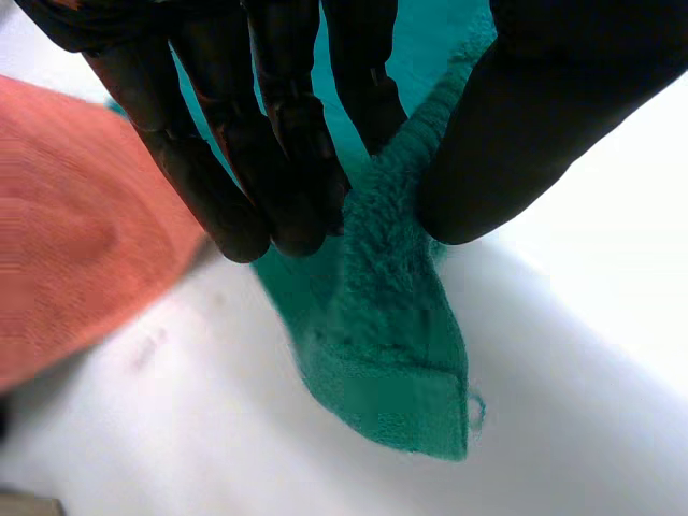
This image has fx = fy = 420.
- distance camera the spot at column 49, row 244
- 0.244 meters.
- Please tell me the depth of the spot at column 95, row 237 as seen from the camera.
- 0.264 meters.
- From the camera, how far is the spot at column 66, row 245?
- 0.251 meters.
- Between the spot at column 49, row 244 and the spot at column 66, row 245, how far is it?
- 0.008 meters.
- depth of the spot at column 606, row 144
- 0.236 meters.
